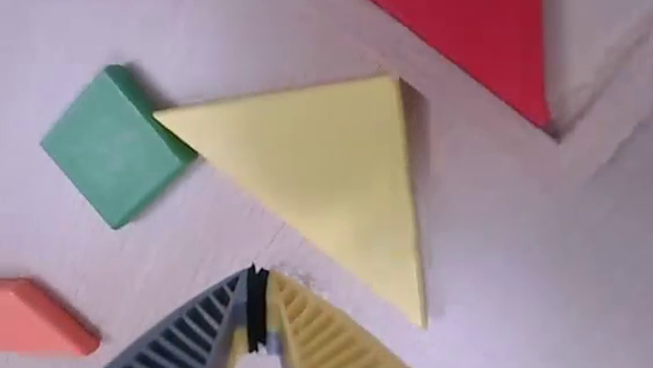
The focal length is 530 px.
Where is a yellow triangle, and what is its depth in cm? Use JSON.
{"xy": [327, 174], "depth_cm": 14.8}
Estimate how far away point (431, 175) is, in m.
0.144
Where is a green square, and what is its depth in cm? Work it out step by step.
Pixel: (111, 143)
Endpoints: (76, 98), (159, 195)
Apparent span = √((159 - 76)² + (195 - 98)²) = 128 px
True span ≈ 3.7 cm
Depth = focal length × true span / apparent span = 530 × 3.7 / 128 = 15.3 cm
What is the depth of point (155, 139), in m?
0.153
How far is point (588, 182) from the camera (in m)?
0.135
